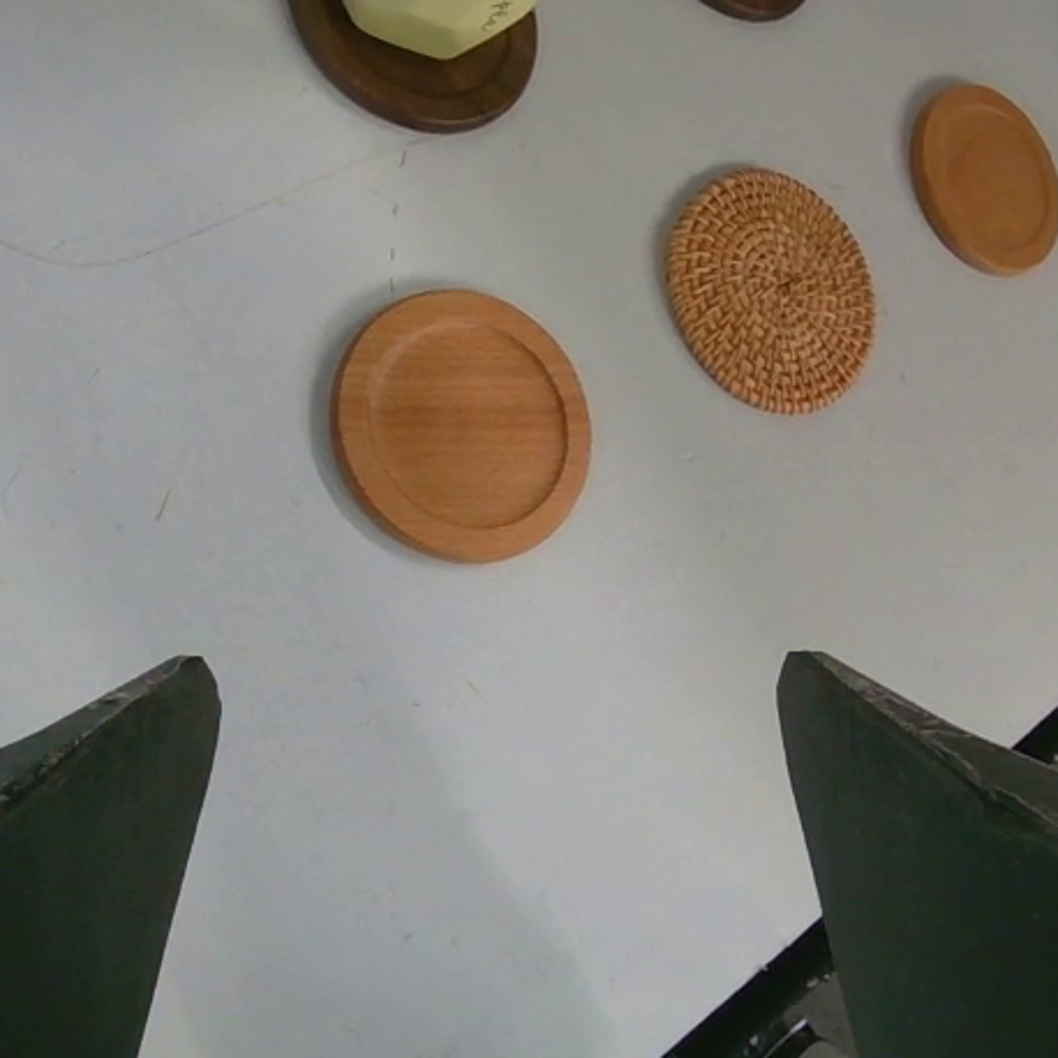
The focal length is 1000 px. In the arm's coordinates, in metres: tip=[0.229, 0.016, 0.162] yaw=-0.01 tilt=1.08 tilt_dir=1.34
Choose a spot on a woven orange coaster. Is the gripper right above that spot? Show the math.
Woven orange coaster: pixel (772, 294)
Going straight down, the gripper lands at: (294, 701)
Offset right in the image ≈ 0.179 m
Offset up in the image ≈ 0.157 m
Image right, in the arm's axes = (cos(yaw), sin(yaw)) = (cos(-0.01), sin(-0.01)) = (1.000, -0.010)
Image up, in the arm's axes = (-sin(yaw), cos(yaw)) = (0.010, 1.000)
Move = offset right * image right + offset up * image up = 0.179 * (1.000, -0.010) + 0.157 * (0.010, 1.000) = (0.181, 0.155) m
Target = tip + move = (0.229, 0.016) + (0.181, 0.155) = (0.410, 0.171) m
Distance to move = sqrt(0.181^2 + 0.155^2) = 0.238 m
Lined up (within 0.02 m)? 0.238 >= 0.02, so no
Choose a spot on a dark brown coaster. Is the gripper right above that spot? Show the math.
Dark brown coaster: pixel (426, 93)
Going straight down, the gripper lands at: (294, 701)
Offset right in the image ≈ 0.036 m
Offset up in the image ≈ 0.201 m
Image right, in the arm's axes = (cos(yaw), sin(yaw)) = (cos(-0.01), sin(-0.01)) = (1.000, -0.010)
Image up, in the arm's axes = (-sin(yaw), cos(yaw)) = (0.010, 1.000)
Move = offset right * image right + offset up * image up = 0.036 * (1.000, -0.010) + 0.201 * (0.010, 1.000) = (0.038, 0.201) m
Target = tip + move = (0.229, 0.016) + (0.038, 0.201) = (0.267, 0.217) m
Distance to move = sqrt(0.038^2 + 0.201^2) = 0.205 m
Lined up (within 0.02 m)? 0.205 >= 0.02, so no
